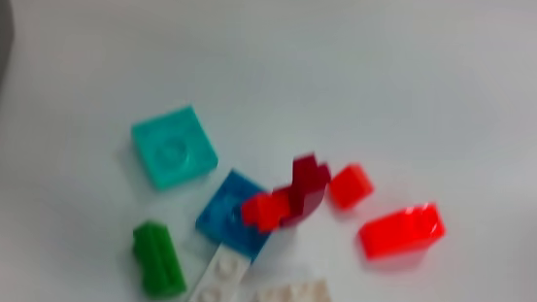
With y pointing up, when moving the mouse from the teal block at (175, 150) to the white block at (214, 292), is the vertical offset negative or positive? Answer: negative
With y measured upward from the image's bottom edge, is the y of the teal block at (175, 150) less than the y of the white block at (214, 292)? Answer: no
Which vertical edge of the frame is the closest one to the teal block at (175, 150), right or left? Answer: left
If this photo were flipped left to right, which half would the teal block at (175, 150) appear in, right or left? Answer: right
